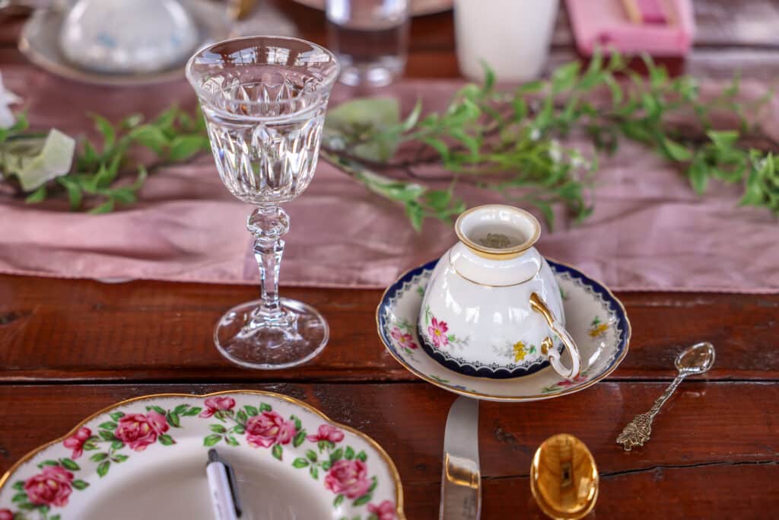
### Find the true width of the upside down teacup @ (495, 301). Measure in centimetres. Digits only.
8.9

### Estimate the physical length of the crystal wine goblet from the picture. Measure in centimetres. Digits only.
17.6

